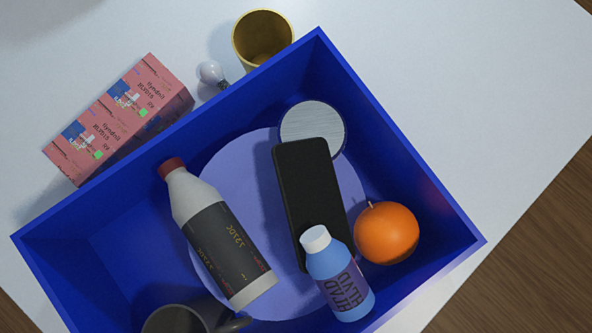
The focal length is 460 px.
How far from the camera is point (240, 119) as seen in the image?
24.28 inches

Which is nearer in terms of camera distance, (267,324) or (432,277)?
(432,277)

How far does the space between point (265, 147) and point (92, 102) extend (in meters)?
0.284

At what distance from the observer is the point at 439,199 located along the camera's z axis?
51.5cm

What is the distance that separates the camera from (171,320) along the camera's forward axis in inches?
23.38

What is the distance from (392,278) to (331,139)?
201mm

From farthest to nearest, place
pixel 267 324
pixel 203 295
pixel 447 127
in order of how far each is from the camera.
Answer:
pixel 447 127
pixel 267 324
pixel 203 295

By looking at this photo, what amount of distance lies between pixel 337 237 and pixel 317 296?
120mm

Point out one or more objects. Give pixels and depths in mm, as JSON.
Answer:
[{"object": "box", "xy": [120, 121], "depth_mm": 602}, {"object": "bottle", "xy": [336, 275], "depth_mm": 466}, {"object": "phone", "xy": [310, 192], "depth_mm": 523}, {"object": "cup", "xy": [260, 36], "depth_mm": 648}]

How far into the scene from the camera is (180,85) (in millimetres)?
612

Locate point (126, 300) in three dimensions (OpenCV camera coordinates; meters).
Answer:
(-0.230, 0.182, 0.629)

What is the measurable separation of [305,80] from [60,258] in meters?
0.385

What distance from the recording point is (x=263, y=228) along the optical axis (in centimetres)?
59.0

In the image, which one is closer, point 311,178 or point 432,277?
point 432,277

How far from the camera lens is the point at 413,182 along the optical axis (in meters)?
0.553

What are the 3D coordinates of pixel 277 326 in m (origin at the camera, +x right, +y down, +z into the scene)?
(-0.025, 0.217, 0.631)

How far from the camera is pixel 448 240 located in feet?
1.903

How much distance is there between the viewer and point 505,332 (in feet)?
4.823
